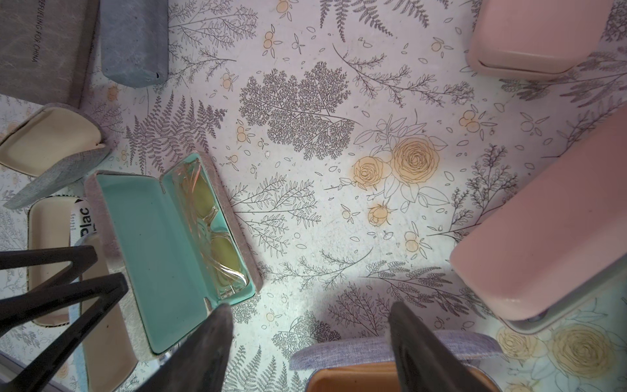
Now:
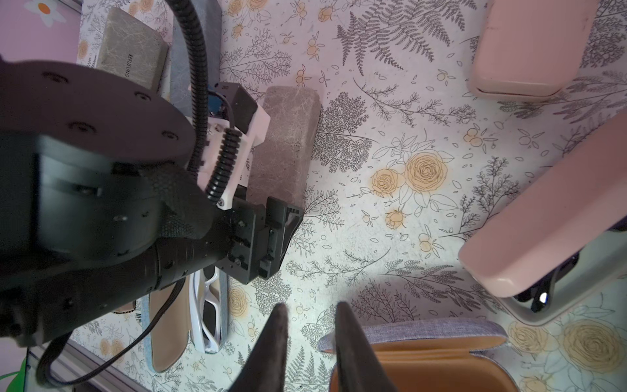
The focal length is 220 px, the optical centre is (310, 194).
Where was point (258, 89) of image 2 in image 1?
[217, 54]
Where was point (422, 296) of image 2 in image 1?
[406, 301]
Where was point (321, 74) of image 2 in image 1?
[294, 38]
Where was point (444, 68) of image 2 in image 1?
[440, 36]
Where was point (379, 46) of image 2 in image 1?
[365, 5]
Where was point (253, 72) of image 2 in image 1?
[210, 33]
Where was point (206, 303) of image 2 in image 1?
hidden
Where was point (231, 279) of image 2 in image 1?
hidden
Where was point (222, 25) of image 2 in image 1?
out of view
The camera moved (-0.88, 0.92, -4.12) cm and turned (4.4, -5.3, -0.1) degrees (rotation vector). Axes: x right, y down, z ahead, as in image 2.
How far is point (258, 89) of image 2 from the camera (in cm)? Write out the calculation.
Match in image 1: (217, 54)
Lens distortion: small, but non-square pixels can throw off triangulation
Estimated depth ≈ 32.1 cm
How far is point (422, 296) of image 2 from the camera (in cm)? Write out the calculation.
Match in image 1: (406, 301)
Lens distortion: small, but non-square pixels can throw off triangulation
Estimated depth ≈ 23.1 cm
